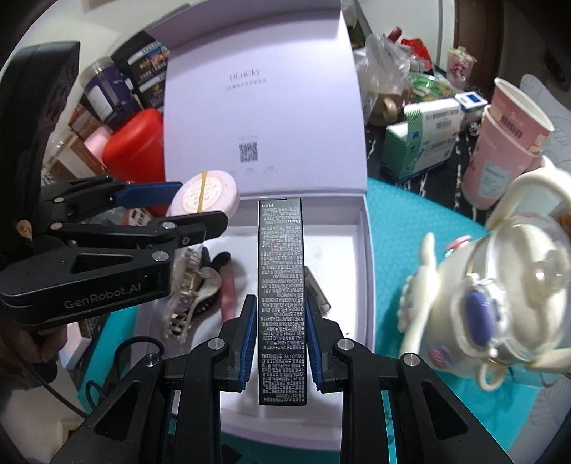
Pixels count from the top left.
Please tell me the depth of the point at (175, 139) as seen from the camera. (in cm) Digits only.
21.2
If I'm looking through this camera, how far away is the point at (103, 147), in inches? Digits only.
8.0
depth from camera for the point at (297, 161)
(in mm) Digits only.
193
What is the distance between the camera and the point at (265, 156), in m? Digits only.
0.198
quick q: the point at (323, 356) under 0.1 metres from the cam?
yes
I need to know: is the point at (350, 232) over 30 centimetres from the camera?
no
